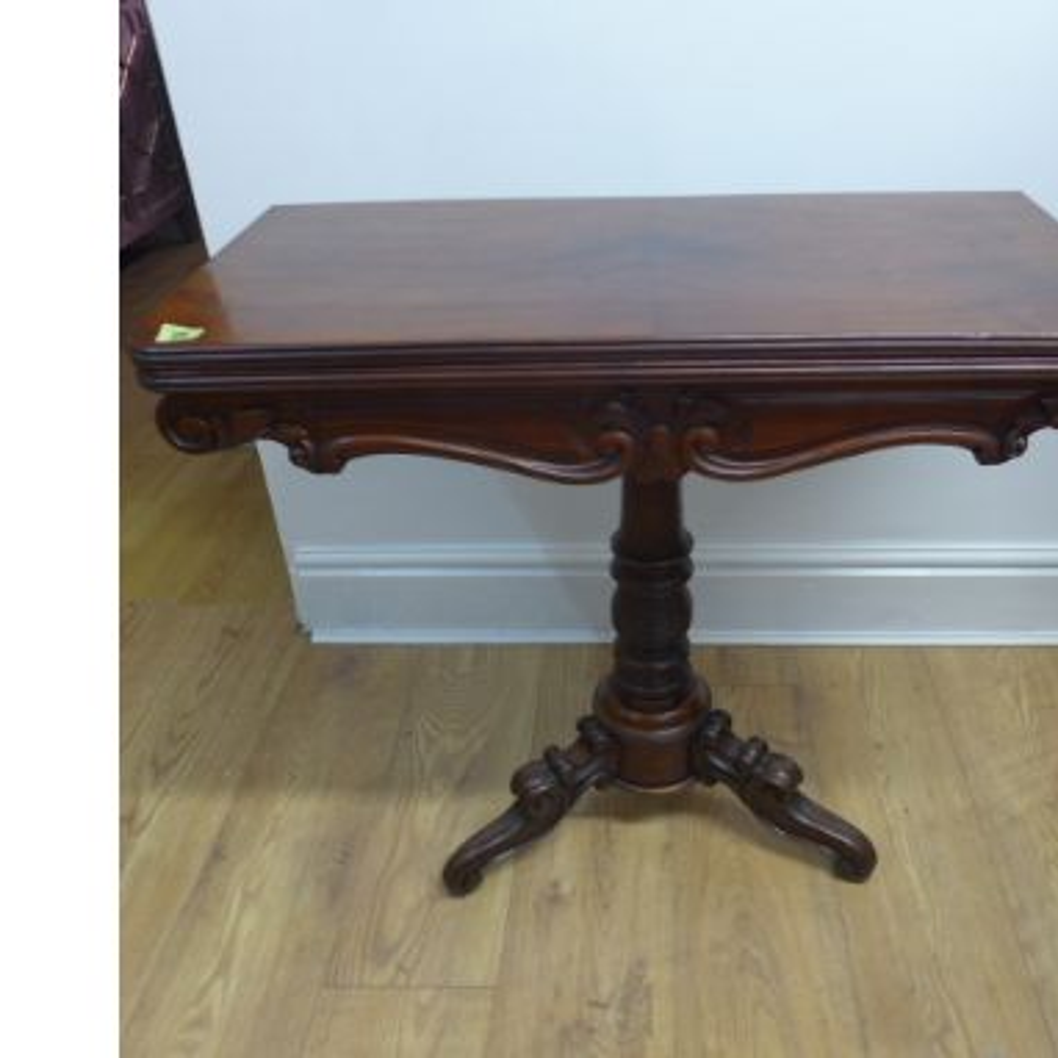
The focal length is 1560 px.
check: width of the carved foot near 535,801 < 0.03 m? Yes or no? no
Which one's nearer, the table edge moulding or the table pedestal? table edge moulding
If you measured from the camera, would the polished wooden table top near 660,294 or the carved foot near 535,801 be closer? polished wooden table top
